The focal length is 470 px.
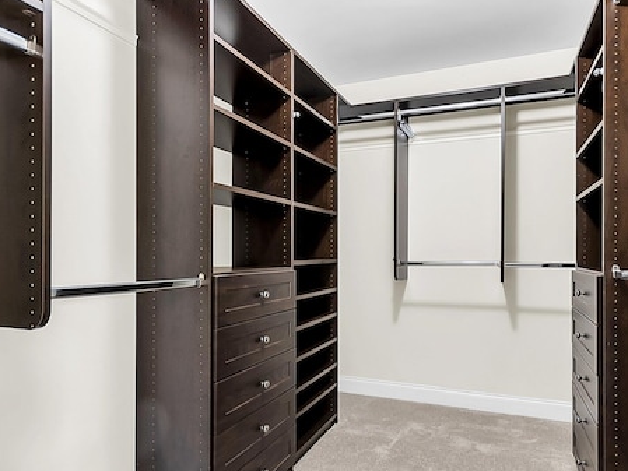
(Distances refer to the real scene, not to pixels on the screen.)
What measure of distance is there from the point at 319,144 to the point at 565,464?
234 cm

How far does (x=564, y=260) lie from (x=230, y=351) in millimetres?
2422

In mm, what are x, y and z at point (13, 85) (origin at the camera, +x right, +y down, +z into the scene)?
(-732, -365, 1199)

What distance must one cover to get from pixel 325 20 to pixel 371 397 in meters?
2.72

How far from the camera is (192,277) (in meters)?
1.78

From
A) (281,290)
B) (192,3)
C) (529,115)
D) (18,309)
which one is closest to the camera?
(18,309)

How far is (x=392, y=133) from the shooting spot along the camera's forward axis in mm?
3757

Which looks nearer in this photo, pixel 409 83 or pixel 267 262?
pixel 267 262

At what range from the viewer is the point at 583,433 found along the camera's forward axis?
213cm

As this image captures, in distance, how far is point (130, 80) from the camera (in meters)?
1.97

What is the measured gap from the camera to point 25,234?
119cm

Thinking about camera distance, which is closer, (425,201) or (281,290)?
(281,290)

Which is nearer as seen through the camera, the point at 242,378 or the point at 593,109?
the point at 242,378

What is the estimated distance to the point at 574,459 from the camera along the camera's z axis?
2.49m

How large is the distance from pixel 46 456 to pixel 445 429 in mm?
2250

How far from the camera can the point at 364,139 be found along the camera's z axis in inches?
151

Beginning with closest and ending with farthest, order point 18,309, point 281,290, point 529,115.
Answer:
1. point 18,309
2. point 281,290
3. point 529,115

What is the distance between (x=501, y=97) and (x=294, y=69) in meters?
1.42

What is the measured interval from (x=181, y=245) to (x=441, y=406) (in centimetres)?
249

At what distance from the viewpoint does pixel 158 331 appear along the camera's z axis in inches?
74.3

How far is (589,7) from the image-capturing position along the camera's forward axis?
2.66 metres

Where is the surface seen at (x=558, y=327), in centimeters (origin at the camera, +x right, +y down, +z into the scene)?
(169, 64, 318)

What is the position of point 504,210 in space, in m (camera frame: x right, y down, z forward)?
(1.27, -0.17, 3.10)
